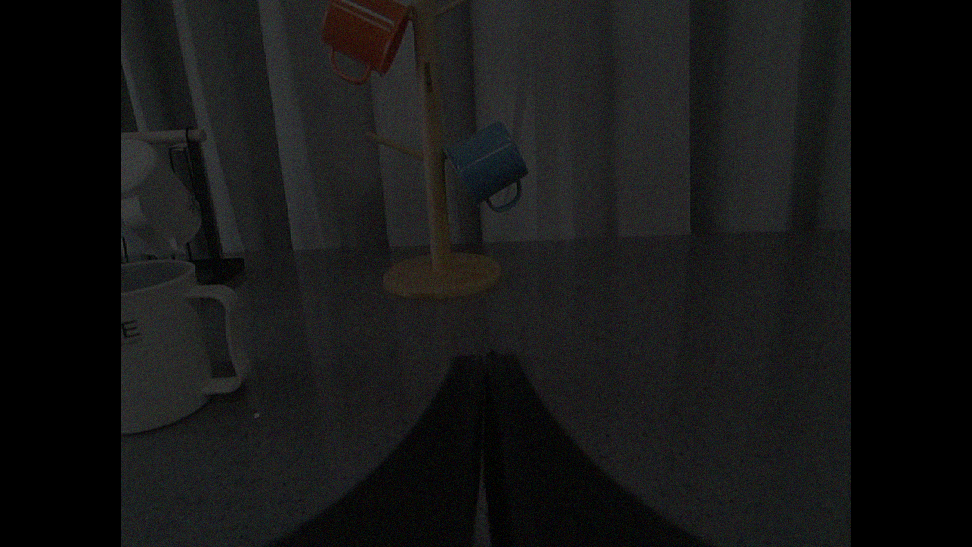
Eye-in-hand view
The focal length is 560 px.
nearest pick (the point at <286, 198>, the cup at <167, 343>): The cup at <167, 343>.
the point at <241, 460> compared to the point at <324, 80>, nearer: The point at <241, 460>.
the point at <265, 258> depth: 0.754m.
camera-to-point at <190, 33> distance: 0.706m.
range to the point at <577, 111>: 0.718m.
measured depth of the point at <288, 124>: 0.733m.
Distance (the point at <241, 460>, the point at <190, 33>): 0.589m.
